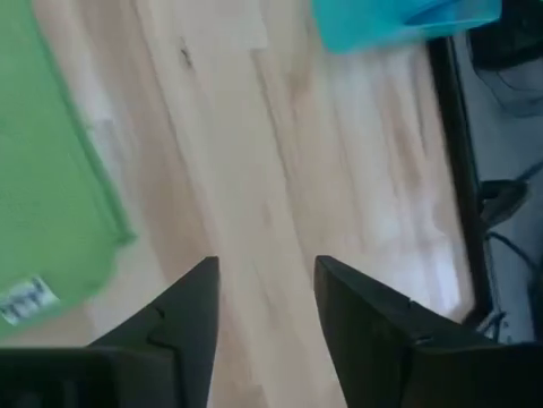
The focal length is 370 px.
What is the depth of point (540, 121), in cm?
249.4
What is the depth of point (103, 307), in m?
0.192
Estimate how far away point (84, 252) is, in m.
0.187
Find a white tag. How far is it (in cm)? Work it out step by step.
Position in the image: (22, 299)
Opposite edges: (14, 284), (31, 316)
Size in pixels = sqrt((31 - 14)**2 + (316 - 284)**2) = 36 px
Real size ~ 1.7 cm
Distance = focal length * real size / size in pixels = 370 * 1.7 / 36 = 17.5 cm
